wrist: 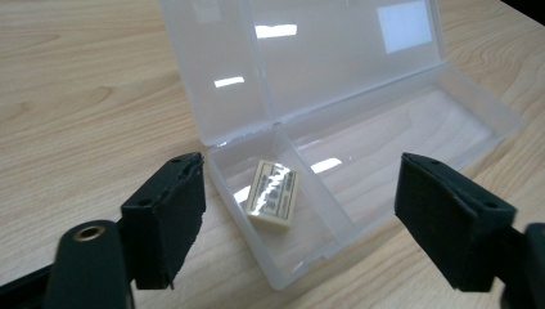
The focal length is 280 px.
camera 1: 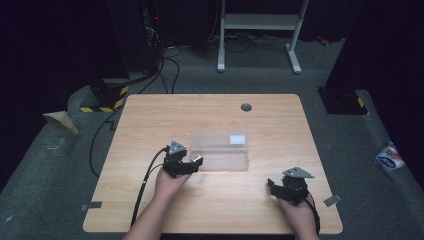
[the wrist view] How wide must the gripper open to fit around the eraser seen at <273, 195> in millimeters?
23

